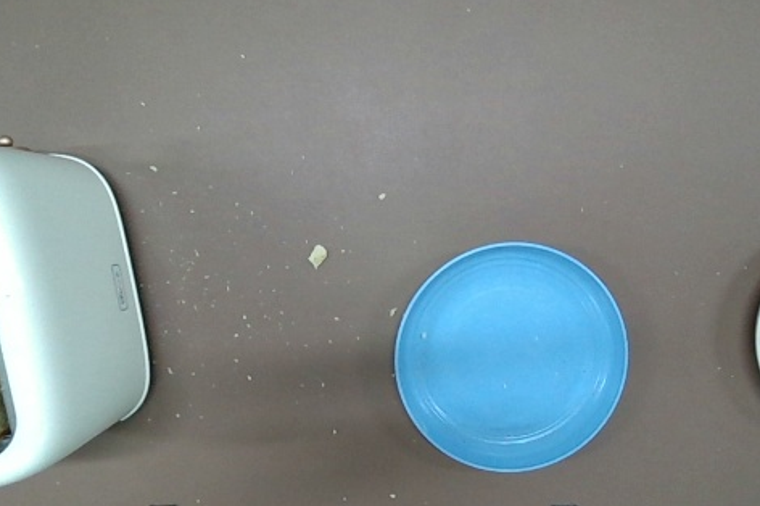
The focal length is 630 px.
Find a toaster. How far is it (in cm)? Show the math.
Position in the image: (31, 219)
Edge pixels: (17, 149), (17, 479)
Size in the image = 479 − 149 = 330 px
Real size ≈ 22.0 cm
Distance = focal length × real size ÷ size in the image = 630 × 22.0 ÷ 330 = 42.0 cm
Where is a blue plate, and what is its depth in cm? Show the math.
Position in the image: (509, 355)
Edge pixels: (428, 440), (593, 275)
Size in the image = √((593 − 428)² + (440 − 275)²) = 233 px
Real size ≈ 20.0 cm
Distance = focal length × real size ÷ size in the image = 630 × 20.0 ÷ 233 = 54.1 cm
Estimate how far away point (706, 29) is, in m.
0.524
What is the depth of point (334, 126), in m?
0.530
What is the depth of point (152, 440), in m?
0.557
